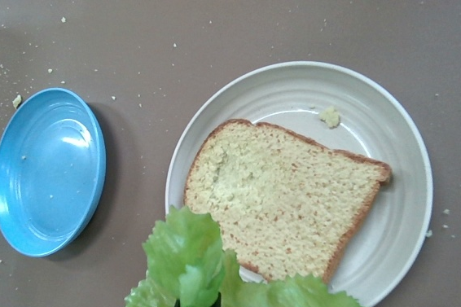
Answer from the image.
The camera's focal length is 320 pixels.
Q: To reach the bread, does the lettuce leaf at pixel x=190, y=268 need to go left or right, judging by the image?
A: right
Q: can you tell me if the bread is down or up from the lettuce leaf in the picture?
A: up
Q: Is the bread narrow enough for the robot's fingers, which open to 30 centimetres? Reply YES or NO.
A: YES
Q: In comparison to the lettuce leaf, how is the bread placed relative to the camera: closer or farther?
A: farther
